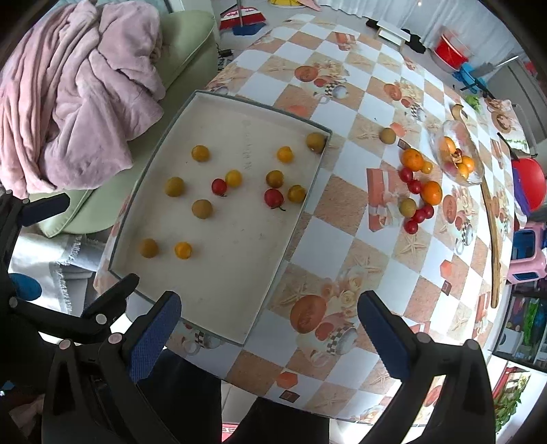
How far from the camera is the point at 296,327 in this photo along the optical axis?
25.0 centimetres

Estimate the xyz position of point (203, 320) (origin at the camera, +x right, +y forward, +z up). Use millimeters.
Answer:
(-85, 250, -114)

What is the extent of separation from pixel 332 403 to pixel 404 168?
0.376m

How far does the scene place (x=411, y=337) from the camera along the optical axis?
0.064 meters

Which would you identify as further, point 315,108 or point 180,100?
point 180,100

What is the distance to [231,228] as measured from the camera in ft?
0.856

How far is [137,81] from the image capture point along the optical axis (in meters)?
0.341

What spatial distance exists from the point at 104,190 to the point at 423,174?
2.762 ft

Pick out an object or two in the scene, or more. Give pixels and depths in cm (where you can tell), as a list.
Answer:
- shallow grey-rimmed tray (251, 245): 26.0 cm
- long wooden stick (494, 250)
- glass bowl (458, 154)
- pink blanket (79, 85)

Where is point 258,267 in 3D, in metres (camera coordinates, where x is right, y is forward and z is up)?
(-0.012, 0.258, -0.042)

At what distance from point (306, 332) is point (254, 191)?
0.639ft

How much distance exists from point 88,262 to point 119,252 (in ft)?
2.047

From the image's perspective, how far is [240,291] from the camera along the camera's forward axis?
0.254 meters

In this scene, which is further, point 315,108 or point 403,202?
point 315,108

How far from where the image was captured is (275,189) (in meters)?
0.262

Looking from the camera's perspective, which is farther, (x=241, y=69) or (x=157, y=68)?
(x=157, y=68)

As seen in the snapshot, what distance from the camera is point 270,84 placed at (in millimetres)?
291

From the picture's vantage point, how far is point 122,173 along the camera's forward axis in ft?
1.859
